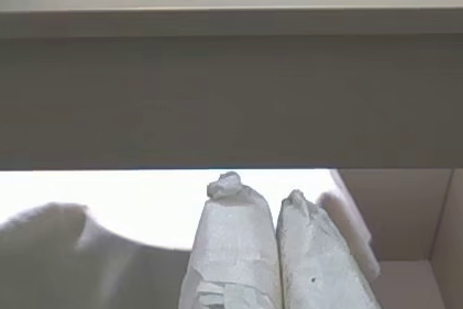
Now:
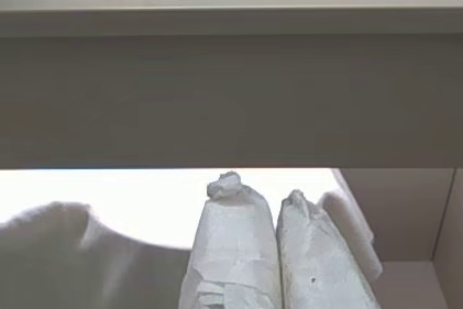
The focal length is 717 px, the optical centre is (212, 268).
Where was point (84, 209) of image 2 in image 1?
[81, 210]
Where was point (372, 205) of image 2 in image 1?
[369, 204]
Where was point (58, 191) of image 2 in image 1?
[55, 193]
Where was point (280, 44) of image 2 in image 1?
[278, 45]
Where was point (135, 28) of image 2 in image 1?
[132, 28]
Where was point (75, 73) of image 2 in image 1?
[72, 74]
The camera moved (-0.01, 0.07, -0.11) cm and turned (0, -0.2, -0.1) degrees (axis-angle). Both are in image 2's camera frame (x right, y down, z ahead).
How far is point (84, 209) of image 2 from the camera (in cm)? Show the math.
Match in image 1: (81, 210)
Lens distortion: small
Corrected for the turn = (81, 210) rotated by (0, 0.2, 0.1) degrees = (84, 210)
Disparity in y = 210 - 209 = 1 px, too small to triangulate
Depth ≈ 62.2 cm
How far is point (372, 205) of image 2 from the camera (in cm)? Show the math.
Match in image 1: (369, 204)
Lens distortion: small
Corrected for the turn = (369, 204) rotated by (0, 0.2, 0.1) degrees = (372, 204)
Disparity in y = 204 - 205 = -1 px, too small to triangulate
Depth ≈ 90.7 cm
